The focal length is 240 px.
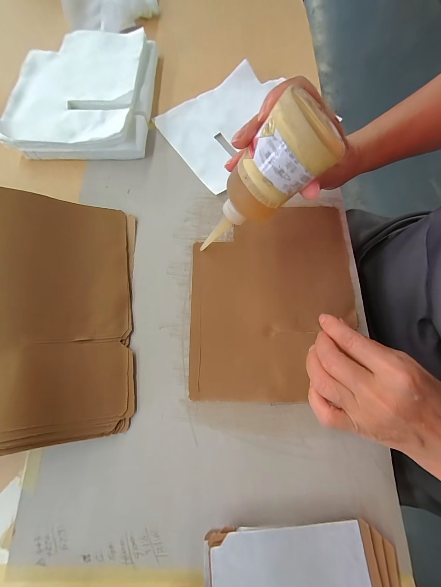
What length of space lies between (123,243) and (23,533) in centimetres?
30.9

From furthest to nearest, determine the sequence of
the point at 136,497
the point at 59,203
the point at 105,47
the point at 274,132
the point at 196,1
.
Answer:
the point at 196,1 → the point at 105,47 → the point at 59,203 → the point at 136,497 → the point at 274,132

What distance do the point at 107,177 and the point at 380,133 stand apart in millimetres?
351

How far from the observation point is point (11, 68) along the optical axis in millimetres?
497

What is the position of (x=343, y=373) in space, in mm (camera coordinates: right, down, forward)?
(101, 66, 195)

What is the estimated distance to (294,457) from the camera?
0.24m

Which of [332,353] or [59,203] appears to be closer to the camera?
[332,353]

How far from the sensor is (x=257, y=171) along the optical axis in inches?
7.75

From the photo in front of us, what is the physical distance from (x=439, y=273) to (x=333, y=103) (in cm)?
172.6

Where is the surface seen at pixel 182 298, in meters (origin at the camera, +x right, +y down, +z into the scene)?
(-0.047, 0.006, 0.290)

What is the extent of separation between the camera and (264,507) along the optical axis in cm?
22.8

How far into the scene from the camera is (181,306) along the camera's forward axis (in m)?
0.29

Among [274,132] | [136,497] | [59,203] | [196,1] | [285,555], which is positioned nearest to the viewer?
[274,132]

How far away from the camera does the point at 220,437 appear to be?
9.66 inches

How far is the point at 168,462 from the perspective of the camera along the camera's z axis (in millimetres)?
241

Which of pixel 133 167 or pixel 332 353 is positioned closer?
pixel 332 353

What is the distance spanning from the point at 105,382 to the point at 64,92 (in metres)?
0.41

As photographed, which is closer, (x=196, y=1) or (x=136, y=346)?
(x=136, y=346)

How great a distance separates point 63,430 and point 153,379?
0.297 ft

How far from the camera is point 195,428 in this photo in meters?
0.25

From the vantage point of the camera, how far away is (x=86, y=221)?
0.30m

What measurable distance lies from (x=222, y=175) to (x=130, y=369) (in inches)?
11.13

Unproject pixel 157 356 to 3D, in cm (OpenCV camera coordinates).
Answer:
(-7.2, 7.2, 27.1)
